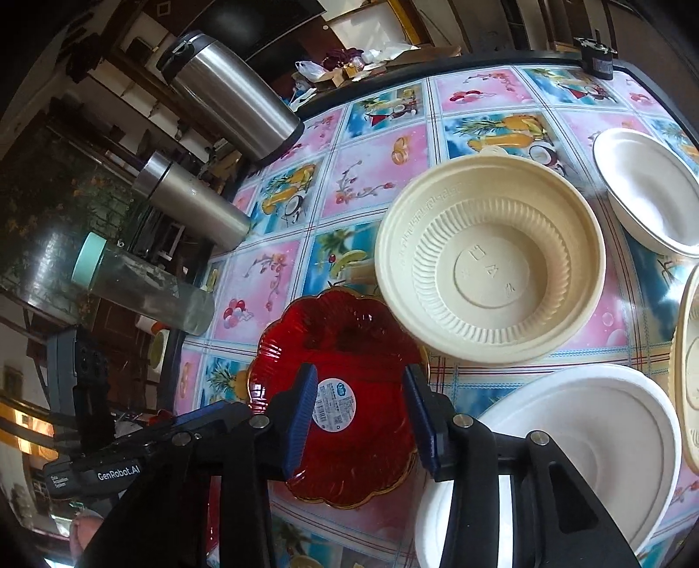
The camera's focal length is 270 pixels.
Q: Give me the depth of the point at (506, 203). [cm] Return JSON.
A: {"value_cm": 17.2}
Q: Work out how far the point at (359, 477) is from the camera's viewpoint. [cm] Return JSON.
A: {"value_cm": 15.6}
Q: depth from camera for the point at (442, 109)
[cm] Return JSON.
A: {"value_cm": 26.9}
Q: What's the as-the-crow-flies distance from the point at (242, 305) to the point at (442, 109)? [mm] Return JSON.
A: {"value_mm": 355}
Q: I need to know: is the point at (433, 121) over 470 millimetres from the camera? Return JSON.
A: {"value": false}
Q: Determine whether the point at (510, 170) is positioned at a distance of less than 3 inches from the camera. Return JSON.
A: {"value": false}
